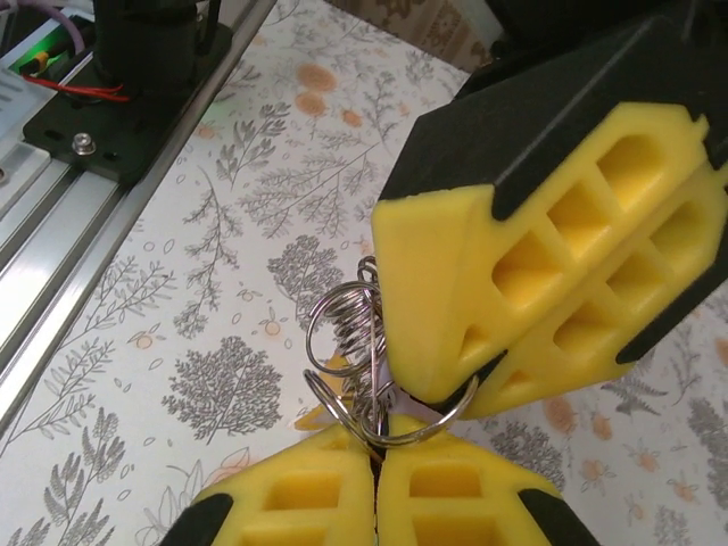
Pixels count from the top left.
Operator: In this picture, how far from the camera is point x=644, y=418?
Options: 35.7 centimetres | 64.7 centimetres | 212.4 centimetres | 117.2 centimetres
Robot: 35.7 centimetres
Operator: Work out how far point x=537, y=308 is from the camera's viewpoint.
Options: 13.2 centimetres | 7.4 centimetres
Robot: 7.4 centimetres
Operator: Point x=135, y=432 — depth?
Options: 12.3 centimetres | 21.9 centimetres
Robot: 21.9 centimetres
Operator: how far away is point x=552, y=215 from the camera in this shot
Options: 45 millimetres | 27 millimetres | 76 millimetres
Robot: 76 millimetres
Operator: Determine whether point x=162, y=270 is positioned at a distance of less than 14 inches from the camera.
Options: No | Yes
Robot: Yes
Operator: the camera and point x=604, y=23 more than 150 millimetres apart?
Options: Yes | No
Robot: No
